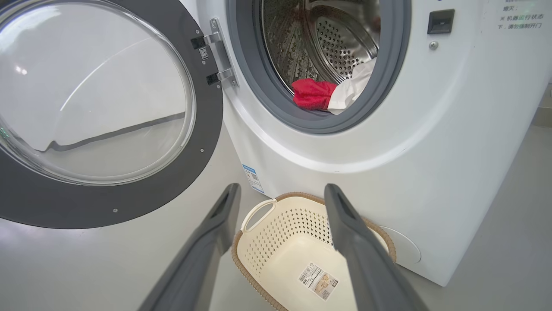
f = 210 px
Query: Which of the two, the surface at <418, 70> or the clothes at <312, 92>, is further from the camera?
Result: clothes at <312, 92>
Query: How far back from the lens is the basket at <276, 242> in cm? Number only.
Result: 56.3
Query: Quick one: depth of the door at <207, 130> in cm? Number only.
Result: 50.6
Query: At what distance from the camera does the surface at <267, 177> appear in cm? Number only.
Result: 63.5
